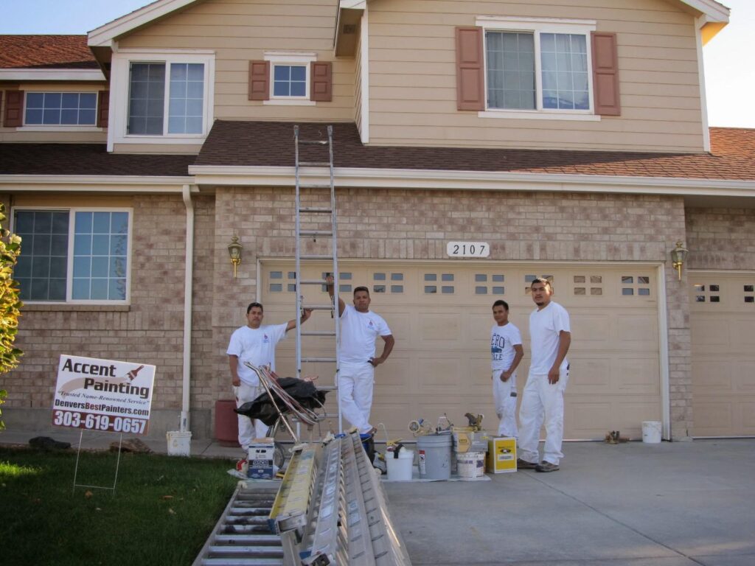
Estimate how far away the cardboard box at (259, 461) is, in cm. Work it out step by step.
Edges: (261, 438), (261, 479)
True span ≈ 36.4 cm
Apparent span = 479 − 438 = 41 px
Focal length ≈ 750 px
Depth = focal length × true span ÷ apparent span = 750 × 36.4 ÷ 41 = 665.9 cm
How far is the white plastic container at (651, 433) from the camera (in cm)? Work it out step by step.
Edges: (651, 420), (651, 444)
True span ≈ 31.2 cm
Apparent span = 444 − 420 = 24 px
Depth = focal length × true span ÷ apparent span = 750 × 31.2 ÷ 24 = 975.0 cm
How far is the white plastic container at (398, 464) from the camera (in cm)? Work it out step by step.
Edges: (402, 447), (402, 481)
True span ≈ 32.8 cm
Apparent span = 481 − 447 = 34 px
Depth = focal length × true span ÷ apparent span = 750 × 32.8 ÷ 34 = 723.5 cm
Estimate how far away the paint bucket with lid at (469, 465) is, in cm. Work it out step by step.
Edges: (456, 465), (485, 465)
True span ≈ 27.3 cm
Apparent span = 485 − 456 = 29 px
Depth = focal length × true span ÷ apparent span = 750 × 27.3 ÷ 29 = 706.0 cm
